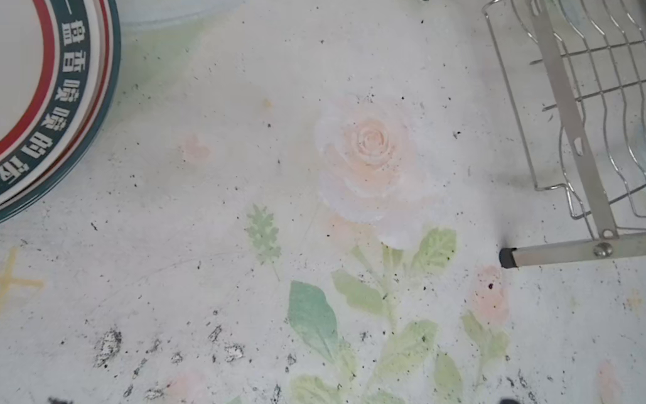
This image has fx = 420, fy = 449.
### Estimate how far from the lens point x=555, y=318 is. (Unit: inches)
That's 15.5 inches.

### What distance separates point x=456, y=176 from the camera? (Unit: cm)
36.2 centimeters from the camera.

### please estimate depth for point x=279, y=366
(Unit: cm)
About 26.3 centimeters from the camera.

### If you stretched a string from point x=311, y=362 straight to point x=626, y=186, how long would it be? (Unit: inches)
roughly 15.8 inches

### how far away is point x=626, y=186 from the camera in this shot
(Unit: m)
0.478 meters or so.

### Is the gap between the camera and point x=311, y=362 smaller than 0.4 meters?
yes

